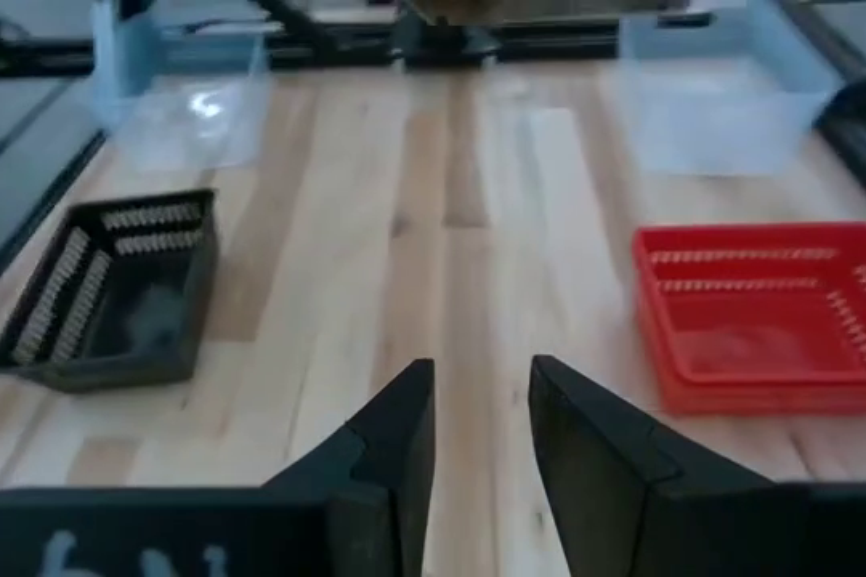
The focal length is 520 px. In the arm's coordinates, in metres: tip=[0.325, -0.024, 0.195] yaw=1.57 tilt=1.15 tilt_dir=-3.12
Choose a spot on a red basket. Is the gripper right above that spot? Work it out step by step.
Red basket: at (788, 313)
Spot straight below the gripper: below the image
Offset right in the image: about 0.224 m
Offset up in the image: about 0.180 m
Image right, in the arm's axes = (cos(yaw), sin(yaw)) = (cos(1.57), sin(1.57)) = (0.001, 1.000)
Image up, in the arm's axes = (-sin(yaw), cos(yaw)) = (-1.000, 0.001)
Move = offset right * image right + offset up * image up = 0.224 * (0.001, 1.000) + 0.180 * (-1.000, 0.001) = (-0.180, 0.224) m
Goal = tip + move = (0.325, -0.024) + (-0.180, 0.224) = (0.145, 0.200) m
Distance to move = sqrt((-0.180)^2 + 0.224^2) = 0.287 m
Lined up (within 0.02 m)? 0.287 >= 0.02, so no
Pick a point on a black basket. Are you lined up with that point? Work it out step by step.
Black basket: at (103, 326)
Spot straight below the gripper: below the image
Offset right in the image: about -0.267 m
Offset up in the image: about 0.194 m
Image right, in the arm's axes = (cos(yaw), sin(yaw)) = (cos(1.57), sin(1.57)) = (0.001, 1.000)
Image up, in the arm's axes = (-sin(yaw), cos(yaw)) = (-1.000, 0.001)
Move = offset right * image right + offset up * image up = -0.267 * (0.001, 1.000) + 0.194 * (-1.000, 0.001) = (-0.194, -0.267) m
Goal = tip + move = (0.325, -0.024) + (-0.194, -0.267) = (0.131, -0.291) m
Distance to move = sqrt((-0.194)^2 + (-0.267)^2) = 0.330 m
Lined up (within 0.02 m)? 0.330 >= 0.02, so no
